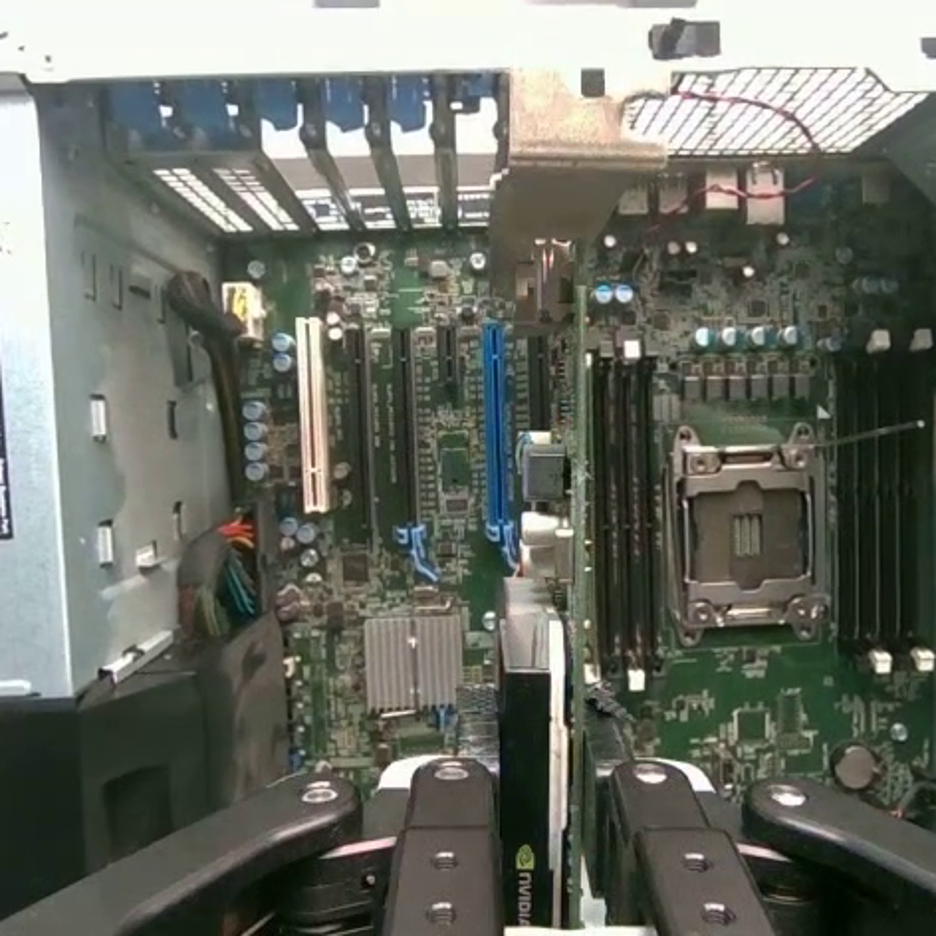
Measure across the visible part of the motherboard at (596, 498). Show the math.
Actual size ~ 30.4 cm
Endpoints: (273, 509), (925, 488)
Size in the image = sqrt((925 - 273)**2 + (509 - 488)**2) = 652 px
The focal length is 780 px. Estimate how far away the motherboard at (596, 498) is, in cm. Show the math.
Distance from the camera = focal length * actual size / size in the image = 780 * 30.4 / 652 = 36.4 cm
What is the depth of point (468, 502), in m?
0.359
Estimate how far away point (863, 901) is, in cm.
9.1
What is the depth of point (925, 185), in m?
0.310
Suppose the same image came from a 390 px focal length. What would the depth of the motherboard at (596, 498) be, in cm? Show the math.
Distance from the camera = focal length * actual size / size in the image = 390 * 30.4 / 652 = 18.2 cm
